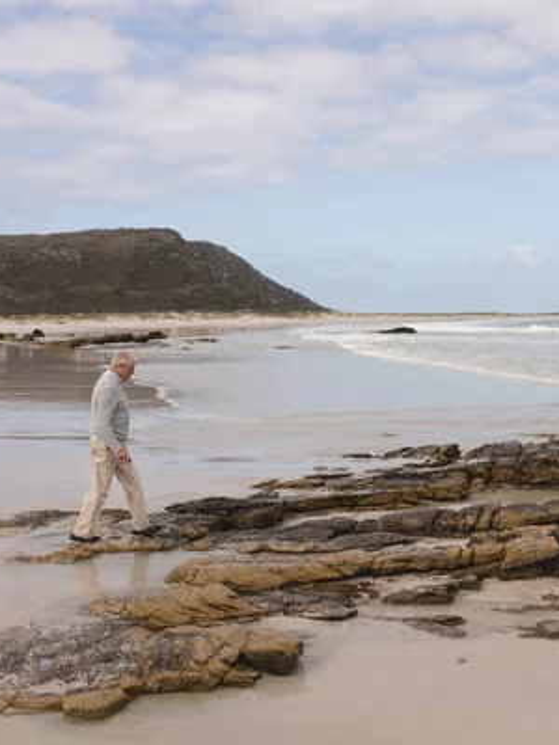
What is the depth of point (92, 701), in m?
4.93
